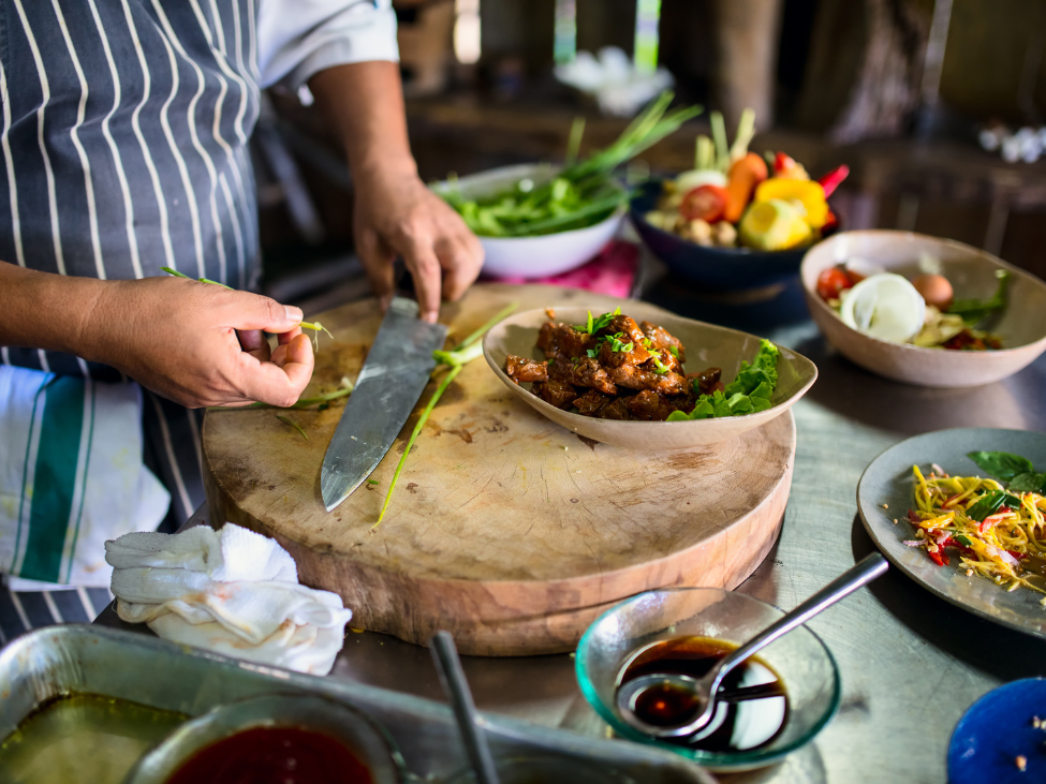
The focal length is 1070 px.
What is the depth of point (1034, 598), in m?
0.671
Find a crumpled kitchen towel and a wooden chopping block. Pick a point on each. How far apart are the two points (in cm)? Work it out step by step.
Crumpled kitchen towel: at (227, 596), depth: about 65.3 cm
Wooden chopping block: at (495, 503), depth: about 72.2 cm
Gap in the image plane: about 16.8 cm
Depth gap = 72.2 - 65.3 = 6.9 cm
Total distance = sqrt(gap in the image plane^2 + depth gap^2) = sqrt(16.8^2 + 6.9^2) = 18.2 cm
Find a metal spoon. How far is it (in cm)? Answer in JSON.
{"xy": [739, 655], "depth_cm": 61.6}
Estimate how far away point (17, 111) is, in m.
0.811
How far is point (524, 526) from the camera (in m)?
0.703
